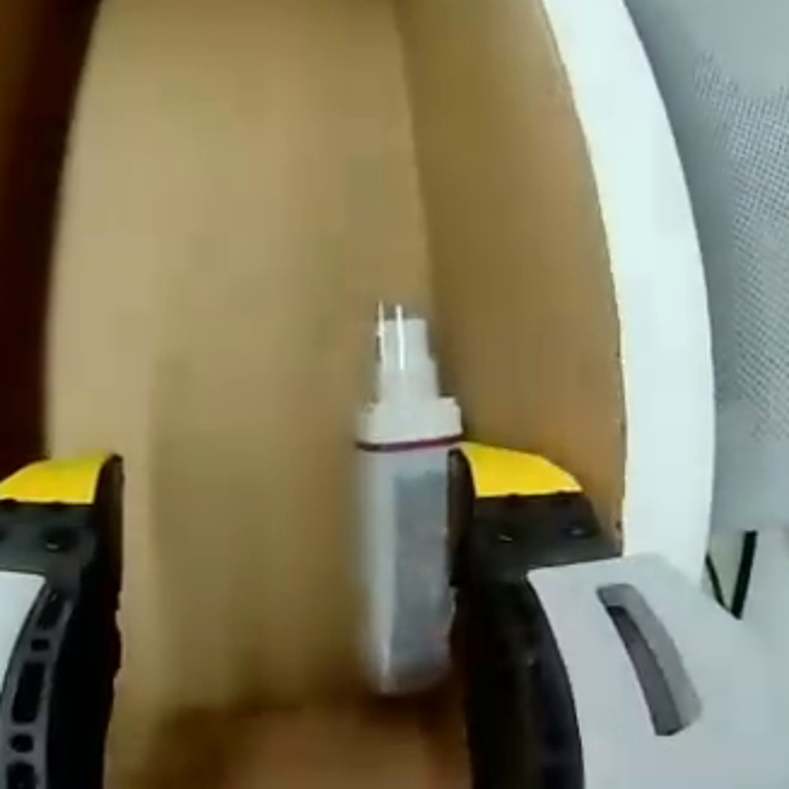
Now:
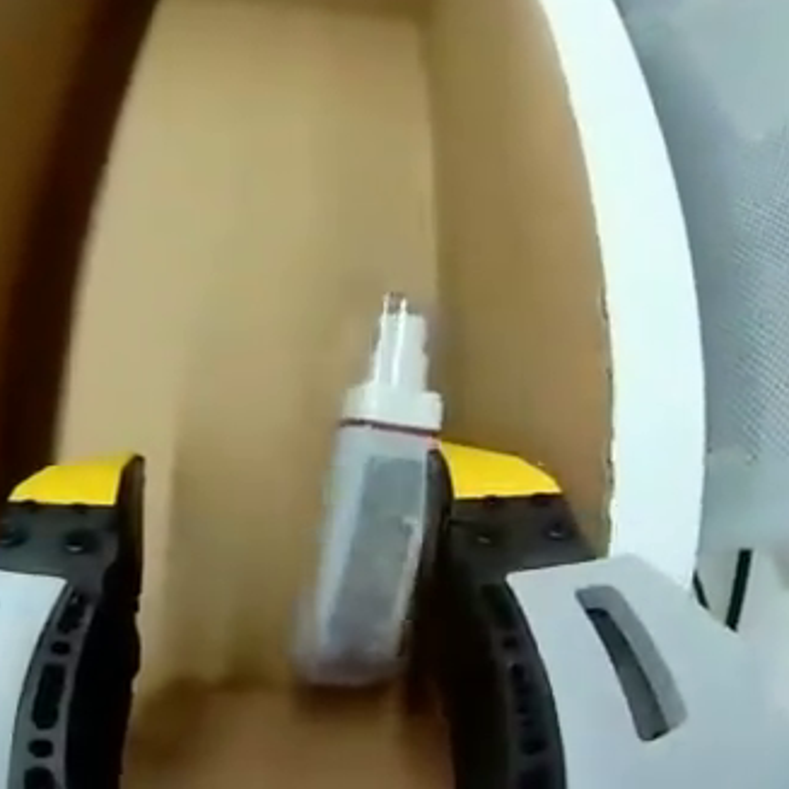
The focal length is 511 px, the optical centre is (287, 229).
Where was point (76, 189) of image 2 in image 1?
[31, 217]
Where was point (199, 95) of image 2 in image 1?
[153, 96]
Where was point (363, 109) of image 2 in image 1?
[336, 95]
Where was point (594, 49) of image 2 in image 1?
[583, 6]
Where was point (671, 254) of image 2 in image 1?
[675, 227]
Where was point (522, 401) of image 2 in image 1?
[527, 436]
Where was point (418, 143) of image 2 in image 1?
[399, 129]
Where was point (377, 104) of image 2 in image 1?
[351, 88]
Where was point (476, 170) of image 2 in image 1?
[466, 165]
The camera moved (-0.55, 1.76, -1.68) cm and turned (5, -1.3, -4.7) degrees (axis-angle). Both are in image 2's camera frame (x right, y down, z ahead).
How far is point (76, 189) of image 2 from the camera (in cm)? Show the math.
Same point in image 1: (31, 217)
Lens distortion: too large to triangulate
Depth ≈ 17.7 cm
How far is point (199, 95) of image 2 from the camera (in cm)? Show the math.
Same point in image 1: (153, 96)
Lens distortion: small
Without the rotation = (153, 96) rotated by (-5, 1.3, 4.7) degrees = (177, 133)
Parallax in y = 133 − 95 = 38 px
Pixels from centre = 133 − 229 = -96 px
Depth = (focal length × move down − pixels from centre × move ahead) ÷ parallax = (511 × 1.76 − (-96) × (-1.68)) ÷ 38 = (899.36 − 161.28) ÷ 38 = 738.08 ÷ 38 = 19.4 cm
